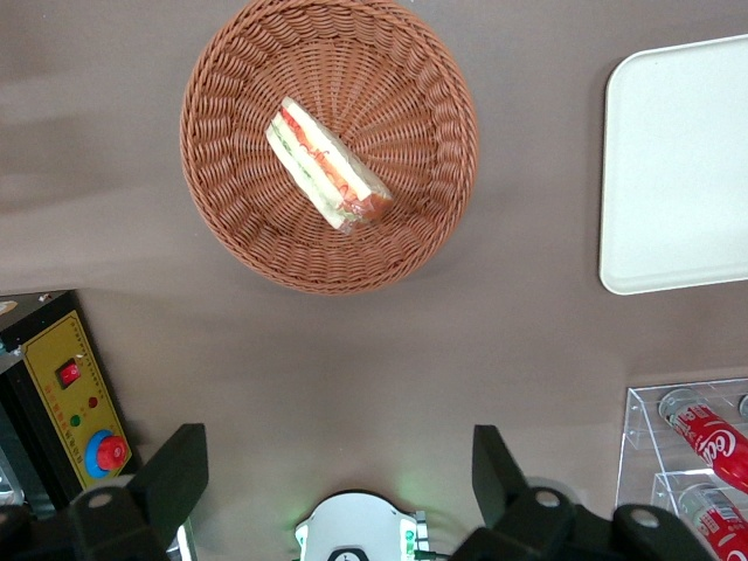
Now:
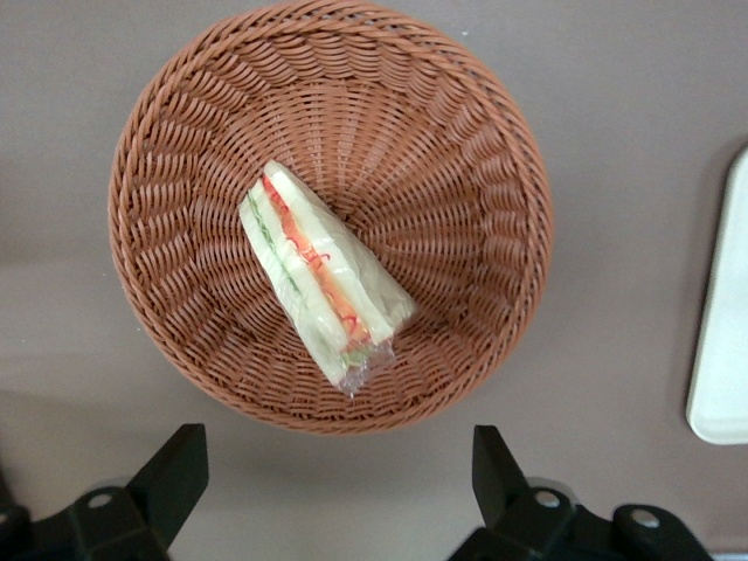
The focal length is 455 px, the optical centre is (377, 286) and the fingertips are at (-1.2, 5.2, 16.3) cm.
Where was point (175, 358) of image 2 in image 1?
[227, 243]
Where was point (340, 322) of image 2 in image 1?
[338, 190]
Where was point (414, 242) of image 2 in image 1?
[387, 151]
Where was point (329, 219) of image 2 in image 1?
[327, 132]
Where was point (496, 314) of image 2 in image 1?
[446, 197]
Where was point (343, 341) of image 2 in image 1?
[339, 201]
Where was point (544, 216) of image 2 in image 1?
[470, 121]
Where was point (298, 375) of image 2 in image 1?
[313, 257]
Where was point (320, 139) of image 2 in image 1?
[318, 81]
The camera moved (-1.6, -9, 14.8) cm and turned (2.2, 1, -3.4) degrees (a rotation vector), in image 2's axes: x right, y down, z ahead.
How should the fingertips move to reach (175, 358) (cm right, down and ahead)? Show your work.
In image 1: (227, 243)
Lens distortion: small
Corrected for the turn = (227, 243) rotated by (-2.2, -1, 3.4) degrees = (221, 251)
Parallax in y = 251 - 358 = -107 px
Pixels from centre = 251 - 286 = -35 px
Depth = (focal length · move down - pixels from centre · move ahead) / parallax = (455 · (-9) - (-35) · 14.8) / (-107) = (-4095 - (-518)) / (-107) = -3577 / (-107) = 33.4 cm
Right of the camera = (x - centre x) · depth / focal length = (175 - 377) · 33.4 / 455 = -14.8 cm
Down from the camera = (y - centre y) · depth / focal length = (358 - 286) · 33.4 / 455 = 5.3 cm
Offset = (right, down, depth) - fingertips = (-14.8, 5.3, 33.4) - (-1.2, 5.2, 16.3) = (-13.6, 0.1, 17.1) cm
Would the fingertips close on that exact spot? no
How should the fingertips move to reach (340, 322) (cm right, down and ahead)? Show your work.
In image 1: (338, 190)
Lens distortion: small
Corrected for the turn = (338, 190) rotated by (-2.2, -1, 3.4) degrees = (336, 206)
Parallax in y = 206 - 322 = -116 px
Pixels from centre = 206 - 286 = -80 px
Depth = (focal length · move down - pixels from centre · move ahead) / parallax = (455 · (-9) - (-80) · 14.8) / (-116) = (-4095 - (-1184)) / (-116) = -2911 / (-116) = 25.1 cm
Right of the camera = (x - centre x) · depth / focal length = (340 - 377) · 25.1 / 455 = -2.0 cm
Down from the camera = (y - centre y) · depth / focal length = (322 - 286) · 25.1 / 455 = 2.0 cm
Offset = (right, down, depth) - fingertips = (-2.0, 2.0, 25.1) - (-1.2, 5.2, 16.3) = (-0.8, -3.2, 8.8) cm
Would the fingertips close on that exact spot? no
